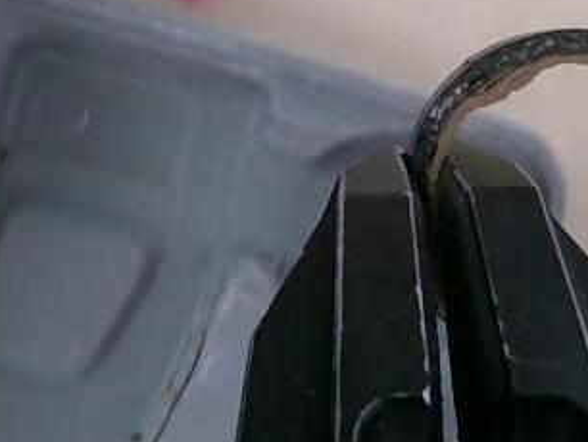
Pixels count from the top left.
| depth of the spot at pixel [366, 250] (mm) | 71 |
| depth of the spot at pixel [225, 129] (mm) | 139 |
| depth of the spot at pixel [195, 291] (mm) | 145 |
